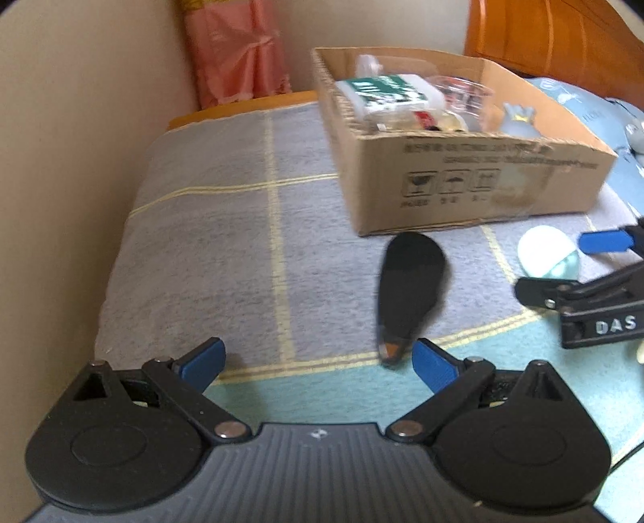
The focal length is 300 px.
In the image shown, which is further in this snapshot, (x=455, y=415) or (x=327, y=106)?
(x=327, y=106)

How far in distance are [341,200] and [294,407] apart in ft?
0.482

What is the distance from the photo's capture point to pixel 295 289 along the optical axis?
0.175m

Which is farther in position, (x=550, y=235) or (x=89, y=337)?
(x=89, y=337)

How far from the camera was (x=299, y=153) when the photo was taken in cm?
25.7

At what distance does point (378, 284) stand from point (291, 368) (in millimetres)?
65

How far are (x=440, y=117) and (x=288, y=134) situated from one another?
0.494 feet

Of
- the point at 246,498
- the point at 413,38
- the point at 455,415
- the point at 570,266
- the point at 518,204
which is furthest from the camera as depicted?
the point at 413,38

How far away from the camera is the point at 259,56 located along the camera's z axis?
1.910 ft

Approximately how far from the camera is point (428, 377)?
116mm

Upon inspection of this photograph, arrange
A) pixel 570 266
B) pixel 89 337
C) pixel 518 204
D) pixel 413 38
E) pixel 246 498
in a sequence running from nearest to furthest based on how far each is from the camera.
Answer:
pixel 246 498 < pixel 570 266 < pixel 518 204 < pixel 89 337 < pixel 413 38

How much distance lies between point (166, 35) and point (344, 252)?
620 mm

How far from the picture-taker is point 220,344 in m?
0.128

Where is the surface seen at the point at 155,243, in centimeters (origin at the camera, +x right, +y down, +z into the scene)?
(-11.9, -2.0, 19.7)

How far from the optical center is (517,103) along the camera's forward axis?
0.871 feet

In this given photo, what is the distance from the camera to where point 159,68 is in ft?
1.343

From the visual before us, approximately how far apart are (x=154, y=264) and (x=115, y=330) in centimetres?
5.4

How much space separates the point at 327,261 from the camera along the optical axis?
7.36 inches

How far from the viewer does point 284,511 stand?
0.123 ft

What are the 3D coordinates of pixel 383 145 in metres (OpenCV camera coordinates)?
(0.032, -0.062, 0.138)

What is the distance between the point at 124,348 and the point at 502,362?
22.3 centimetres

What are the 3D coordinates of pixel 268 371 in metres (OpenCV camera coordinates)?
(-0.026, 0.052, 0.147)

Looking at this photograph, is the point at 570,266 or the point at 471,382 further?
the point at 570,266
